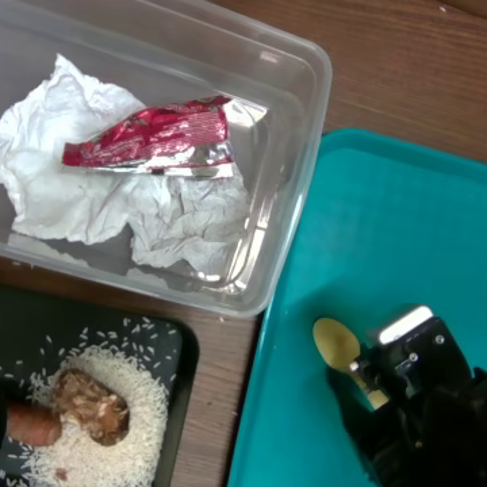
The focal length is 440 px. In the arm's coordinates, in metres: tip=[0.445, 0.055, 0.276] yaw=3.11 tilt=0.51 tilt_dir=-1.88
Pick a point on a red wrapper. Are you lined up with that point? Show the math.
Red wrapper: pixel (168, 141)
Going straight down, the gripper lands at: (168, 303)
Gap right in the picture ~ -0.002 m
Gap up in the picture ~ 0.117 m
Picture right, in the arm's axes = (cos(yaw), sin(yaw)) = (cos(3.11), sin(3.11)) = (-1.000, 0.032)
Picture up, in the arm's axes = (-sin(yaw), cos(yaw)) = (-0.032, -1.000)
Move = gap right * picture right + gap up * picture up = -0.002 * (-1.000, 0.032) + 0.117 * (-0.032, -1.000) = (-0.002, -0.117) m
Goal = tip + move = (0.445, 0.055) + (-0.002, -0.117) = (0.443, -0.062) m
Distance to move = sqrt((-0.002)**2 + (-0.117)**2) = 0.117 m
Lined up (within 0.02 m)? 0.117 >= 0.02, so no
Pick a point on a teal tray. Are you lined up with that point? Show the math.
Teal tray: pixel (445, 232)
Going straight down, the gripper lands at: (168, 303)
Gap right in the picture ~ 0.258 m
Gap up in the picture ~ 0.058 m
Picture right, in the arm's axes = (cos(yaw), sin(yaw)) = (cos(3.11), sin(3.11)) = (-1.000, 0.032)
Picture up, in the arm's axes = (-sin(yaw), cos(yaw)) = (-0.032, -1.000)
Move = gap right * picture right + gap up * picture up = 0.258 * (-1.000, 0.032) + 0.058 * (-0.032, -1.000) = (-0.260, -0.050) m
Goal = tip + move = (0.445, 0.055) + (-0.260, -0.050) = (0.185, 0.005) m
Distance to move = sqrt((-0.260)**2 + (-0.050)**2) = 0.265 m
Lined up (within 0.02 m)? 0.265 >= 0.02, so no
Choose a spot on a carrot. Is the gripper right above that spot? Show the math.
Carrot: pixel (33, 421)
Going straight down, the gripper lands at: (168, 303)
Gap right in the picture ~ -0.101 m
Gap up in the picture ~ -0.098 m
Picture right, in the arm's axes = (cos(yaw), sin(yaw)) = (cos(3.11), sin(3.11)) = (-1.000, 0.032)
Picture up, in the arm's axes = (-sin(yaw), cos(yaw)) = (-0.032, -1.000)
Move = gap right * picture right + gap up * picture up = -0.101 * (-1.000, 0.032) + (-0.098) * (-0.032, -1.000) = (0.104, 0.095) m
Goal = tip + move = (0.445, 0.055) + (0.104, 0.095) = (0.549, 0.150) m
Distance to move = sqrt(0.104**2 + 0.095**2) = 0.141 m
Lined up (within 0.02 m)? 0.141 >= 0.02, so no
